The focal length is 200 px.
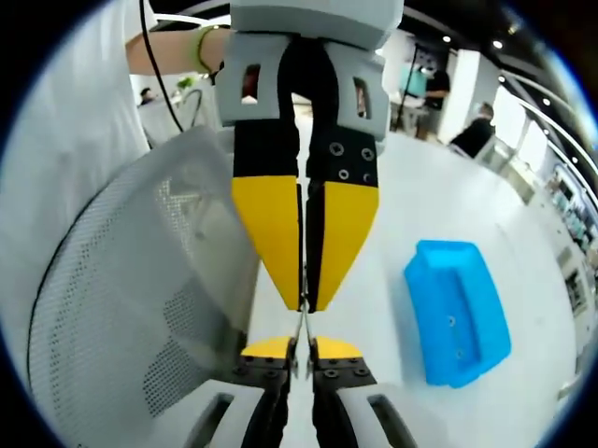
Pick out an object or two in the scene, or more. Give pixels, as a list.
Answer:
- tweezers (303, 321)

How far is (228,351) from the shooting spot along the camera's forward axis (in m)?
0.187

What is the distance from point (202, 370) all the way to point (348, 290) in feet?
0.604

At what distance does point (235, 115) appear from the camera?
0.061 metres

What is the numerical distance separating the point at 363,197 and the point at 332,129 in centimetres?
3.0

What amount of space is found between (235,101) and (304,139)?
0.467 meters

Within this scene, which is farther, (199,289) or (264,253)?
(199,289)

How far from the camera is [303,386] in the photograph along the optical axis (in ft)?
0.485

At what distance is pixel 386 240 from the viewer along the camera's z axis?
0.269 meters

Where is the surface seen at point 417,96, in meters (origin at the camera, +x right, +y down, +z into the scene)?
(1.080, -1.334, 1.248)

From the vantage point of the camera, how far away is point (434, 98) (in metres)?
1.321

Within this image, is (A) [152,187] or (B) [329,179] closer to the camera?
(B) [329,179]

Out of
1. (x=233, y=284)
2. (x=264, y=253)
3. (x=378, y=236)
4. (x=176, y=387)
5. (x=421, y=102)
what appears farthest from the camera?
(x=421, y=102)

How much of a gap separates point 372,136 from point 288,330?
0.181 meters

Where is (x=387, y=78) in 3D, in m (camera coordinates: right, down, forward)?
(1.573, -2.941, 2.472)

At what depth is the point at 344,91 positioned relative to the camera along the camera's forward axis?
0.221 feet

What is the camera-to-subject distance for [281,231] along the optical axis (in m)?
0.065

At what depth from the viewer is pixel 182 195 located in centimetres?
18.2
